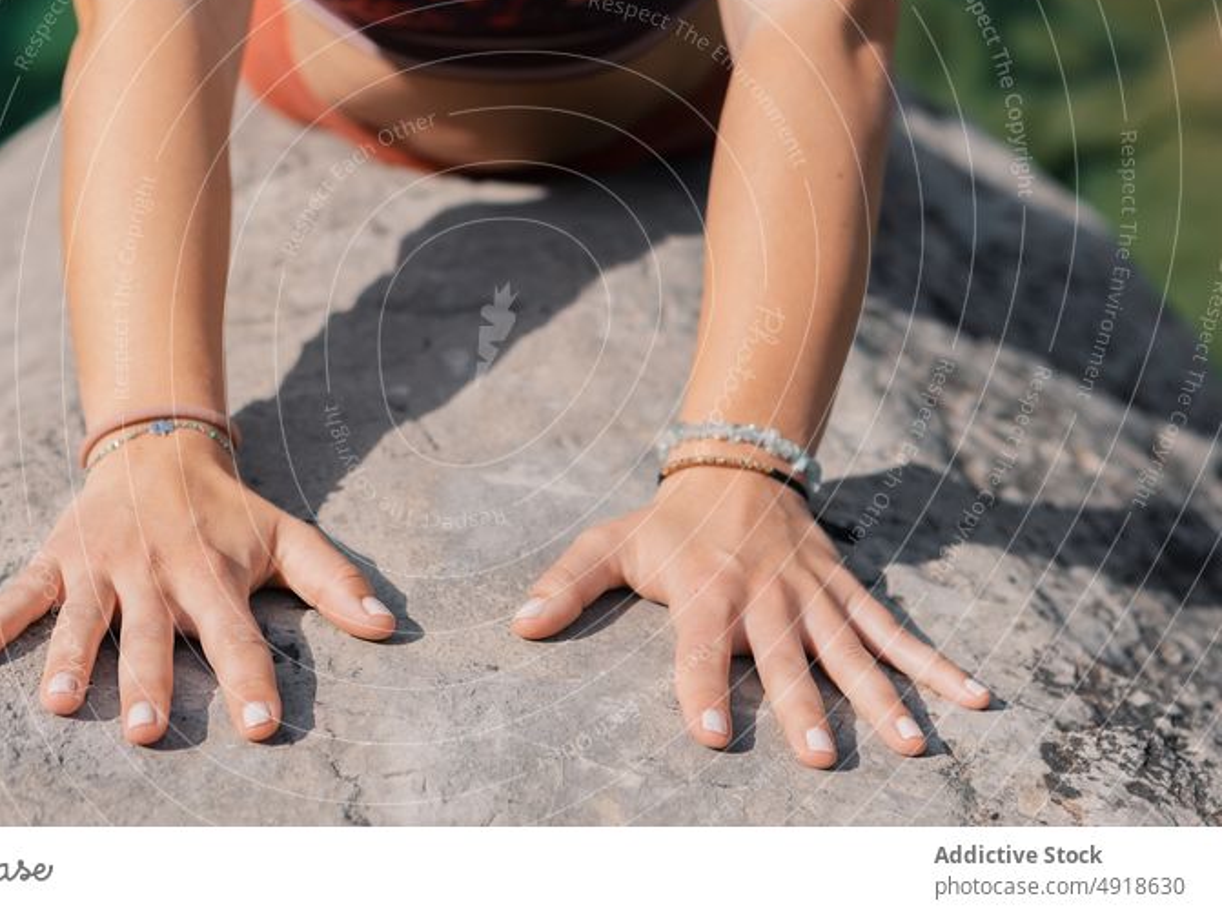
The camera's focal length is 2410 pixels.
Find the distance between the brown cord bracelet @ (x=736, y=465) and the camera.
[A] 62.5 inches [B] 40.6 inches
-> [B]
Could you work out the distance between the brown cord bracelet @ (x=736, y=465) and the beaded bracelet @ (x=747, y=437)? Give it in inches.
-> 0.5 inches
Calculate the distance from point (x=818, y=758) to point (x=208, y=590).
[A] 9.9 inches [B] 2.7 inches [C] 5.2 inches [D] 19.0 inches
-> [A]
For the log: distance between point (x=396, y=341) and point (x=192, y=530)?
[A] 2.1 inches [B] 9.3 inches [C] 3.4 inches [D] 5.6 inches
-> [B]
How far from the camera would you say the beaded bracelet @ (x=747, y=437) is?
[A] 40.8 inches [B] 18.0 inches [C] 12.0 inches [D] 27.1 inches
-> [A]
